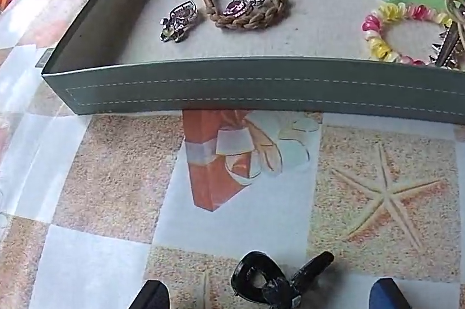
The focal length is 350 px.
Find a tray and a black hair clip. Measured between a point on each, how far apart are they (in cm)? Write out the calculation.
Tray: at (315, 80), depth ≈ 13.4 cm
Black hair clip: at (256, 279), depth ≈ 11.7 cm
Difference in the image plane ≈ 8.0 cm
Depth difference = 13.4 − 11.7 = 1.7 cm
Straight-line distance = √(difference in the image plane² + depth difference²) = √(8.0² + 1.7²) = 8.2 cm
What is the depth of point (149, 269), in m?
0.14
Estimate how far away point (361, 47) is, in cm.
16.6
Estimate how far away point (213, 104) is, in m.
0.16
